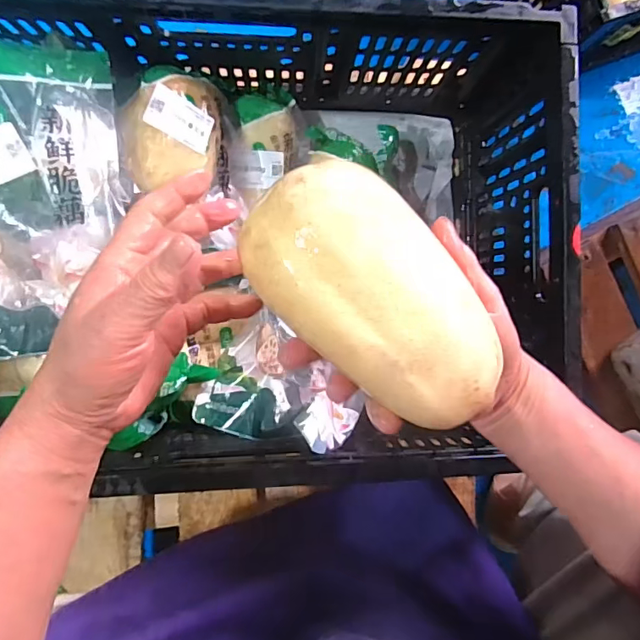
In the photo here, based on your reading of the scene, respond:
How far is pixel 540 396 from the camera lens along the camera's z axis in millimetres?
314

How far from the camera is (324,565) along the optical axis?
498 mm

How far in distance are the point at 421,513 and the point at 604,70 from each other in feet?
2.445

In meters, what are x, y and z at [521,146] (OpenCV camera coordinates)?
(0.209, -0.180, 0.483)

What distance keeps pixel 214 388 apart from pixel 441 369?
0.317 meters

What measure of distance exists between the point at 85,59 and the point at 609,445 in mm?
512

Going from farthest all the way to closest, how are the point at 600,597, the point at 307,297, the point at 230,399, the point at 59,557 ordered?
the point at 230,399
the point at 600,597
the point at 59,557
the point at 307,297

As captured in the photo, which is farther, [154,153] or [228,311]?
[154,153]

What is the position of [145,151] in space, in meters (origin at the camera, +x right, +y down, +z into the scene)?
(-0.160, -0.158, 0.456)

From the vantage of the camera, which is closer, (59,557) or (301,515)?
(59,557)

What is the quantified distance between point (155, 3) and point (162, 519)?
0.573 metres

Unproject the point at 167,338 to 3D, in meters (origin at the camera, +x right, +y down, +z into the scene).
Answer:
(-0.095, 0.010, 0.316)

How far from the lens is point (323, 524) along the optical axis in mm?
522

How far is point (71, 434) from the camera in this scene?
0.853 ft

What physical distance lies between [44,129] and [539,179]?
0.435 m

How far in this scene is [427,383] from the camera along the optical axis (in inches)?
9.52

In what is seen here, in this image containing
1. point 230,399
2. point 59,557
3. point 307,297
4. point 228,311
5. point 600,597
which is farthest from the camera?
point 230,399

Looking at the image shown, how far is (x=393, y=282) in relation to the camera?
240 mm

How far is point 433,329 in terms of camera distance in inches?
9.59

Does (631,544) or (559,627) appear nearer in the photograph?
(631,544)

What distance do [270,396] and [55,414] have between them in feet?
0.840

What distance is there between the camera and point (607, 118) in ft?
2.576

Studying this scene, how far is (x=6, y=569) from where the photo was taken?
0.252 metres
